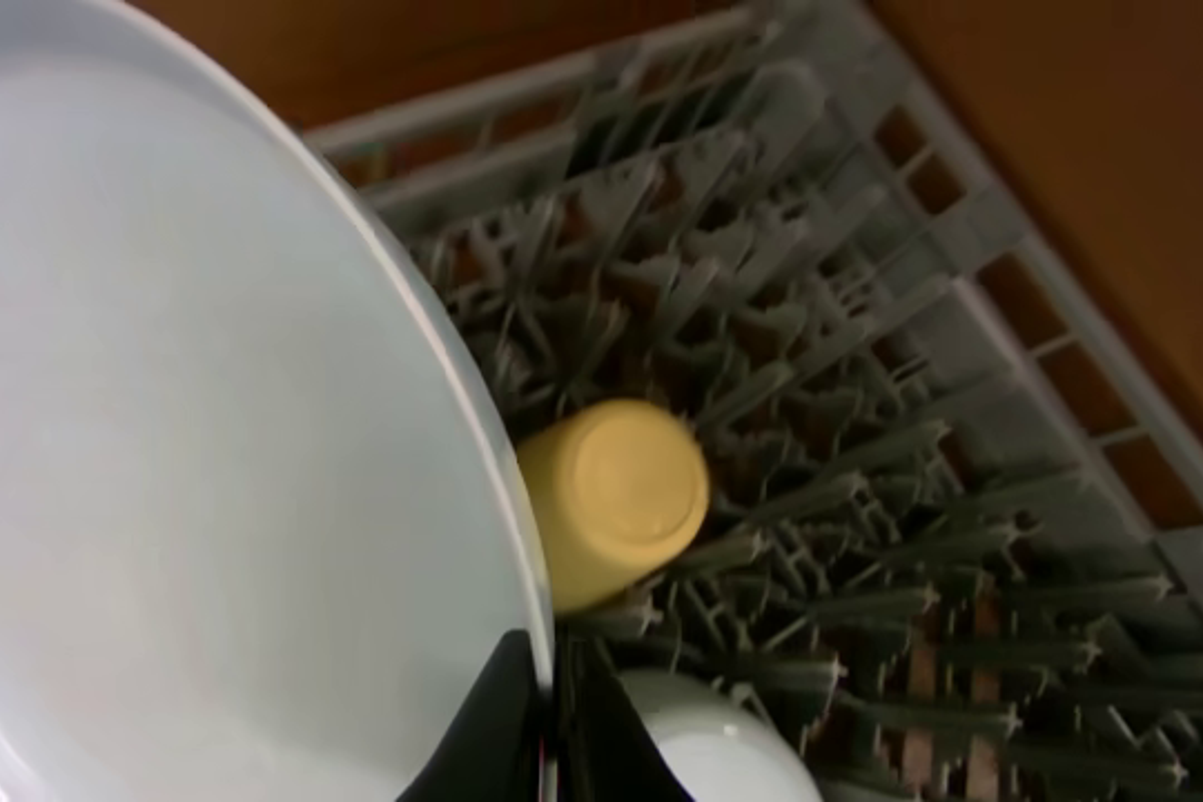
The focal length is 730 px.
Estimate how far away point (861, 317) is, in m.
0.408
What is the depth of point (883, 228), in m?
0.415
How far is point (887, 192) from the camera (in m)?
0.404
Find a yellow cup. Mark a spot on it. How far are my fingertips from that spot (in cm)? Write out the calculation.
Where the fingertips would meet: pixel (544, 664), depth ~ 9.5 cm
Yellow cup: pixel (607, 502), depth ~ 23.8 cm
Forward = object depth - fingertip depth = 23.8 - 9.5 = 14.3 cm
Right of the fingertips ~ 2.0 cm
Down from the fingertips ~ -0.1 cm
Distance = sqrt(forward**2 + right**2 + down**2) = sqrt(14.3**2 + 2.0**2 + (-0.1)**2) = 14.4 cm
